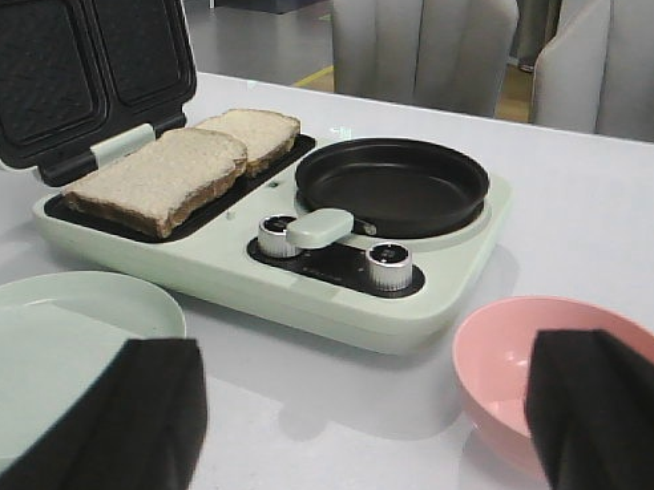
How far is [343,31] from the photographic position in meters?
1.715

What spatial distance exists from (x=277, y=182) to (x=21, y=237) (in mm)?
242

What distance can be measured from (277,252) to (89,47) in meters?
0.283

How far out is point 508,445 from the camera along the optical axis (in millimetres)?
348

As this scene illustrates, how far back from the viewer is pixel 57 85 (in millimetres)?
568

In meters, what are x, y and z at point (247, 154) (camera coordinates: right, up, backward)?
(-0.069, 0.079, -0.573)

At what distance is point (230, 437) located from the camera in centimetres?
41.0

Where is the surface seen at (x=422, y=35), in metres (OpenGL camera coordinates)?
(0.262, 0.580, -1.770)

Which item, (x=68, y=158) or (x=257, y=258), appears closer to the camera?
(x=257, y=258)

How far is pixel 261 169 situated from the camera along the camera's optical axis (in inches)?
23.60

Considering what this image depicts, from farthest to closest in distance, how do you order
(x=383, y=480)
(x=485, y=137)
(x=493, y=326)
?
(x=485, y=137)
(x=493, y=326)
(x=383, y=480)

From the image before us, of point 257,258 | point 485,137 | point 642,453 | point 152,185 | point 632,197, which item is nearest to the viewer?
point 642,453

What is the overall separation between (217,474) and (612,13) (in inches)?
45.64

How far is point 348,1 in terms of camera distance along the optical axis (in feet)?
5.548

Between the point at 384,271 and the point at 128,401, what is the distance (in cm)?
34.5

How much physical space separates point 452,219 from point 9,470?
43.8cm

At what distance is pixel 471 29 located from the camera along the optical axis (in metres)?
1.682

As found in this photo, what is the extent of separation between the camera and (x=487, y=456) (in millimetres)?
396

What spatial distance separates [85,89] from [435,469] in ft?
1.443

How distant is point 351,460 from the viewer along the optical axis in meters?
0.395

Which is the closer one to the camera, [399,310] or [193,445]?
[193,445]

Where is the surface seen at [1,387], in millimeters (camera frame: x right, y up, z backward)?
(-209, -91, -440)

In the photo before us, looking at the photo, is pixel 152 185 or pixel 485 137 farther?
pixel 485 137
